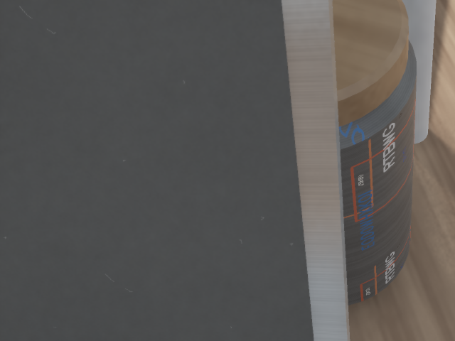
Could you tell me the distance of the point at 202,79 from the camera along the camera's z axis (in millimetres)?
152

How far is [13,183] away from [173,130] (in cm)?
4.7

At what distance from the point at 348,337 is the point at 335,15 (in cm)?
9.3

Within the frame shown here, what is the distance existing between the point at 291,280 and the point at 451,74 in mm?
216

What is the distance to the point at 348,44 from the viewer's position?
20.6cm

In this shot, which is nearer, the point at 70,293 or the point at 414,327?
the point at 70,293

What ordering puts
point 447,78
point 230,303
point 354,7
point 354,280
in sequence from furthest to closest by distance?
point 447,78 > point 354,280 > point 354,7 > point 230,303

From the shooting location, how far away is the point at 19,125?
0.17m

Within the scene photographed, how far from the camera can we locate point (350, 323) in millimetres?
295

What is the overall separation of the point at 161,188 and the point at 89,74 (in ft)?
0.11

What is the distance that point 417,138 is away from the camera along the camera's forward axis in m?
0.34

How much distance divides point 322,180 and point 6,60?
0.07 meters

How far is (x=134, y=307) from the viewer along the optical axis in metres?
0.20

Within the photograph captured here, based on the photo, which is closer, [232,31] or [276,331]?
[232,31]

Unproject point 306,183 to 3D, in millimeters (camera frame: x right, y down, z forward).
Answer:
(18, 3, 164)

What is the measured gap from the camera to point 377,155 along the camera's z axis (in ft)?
0.72

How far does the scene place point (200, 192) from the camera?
0.17 m

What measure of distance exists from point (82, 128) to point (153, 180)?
0.02 metres

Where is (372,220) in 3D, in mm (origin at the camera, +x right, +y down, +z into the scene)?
(50, 17, 247)

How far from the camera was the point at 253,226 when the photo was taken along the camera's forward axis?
0.17m

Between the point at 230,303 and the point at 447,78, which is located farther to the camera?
the point at 447,78

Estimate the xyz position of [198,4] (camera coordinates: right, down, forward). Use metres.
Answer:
(-0.006, -0.033, 0.142)

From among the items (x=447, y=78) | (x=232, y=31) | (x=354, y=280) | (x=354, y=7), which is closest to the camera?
(x=232, y=31)
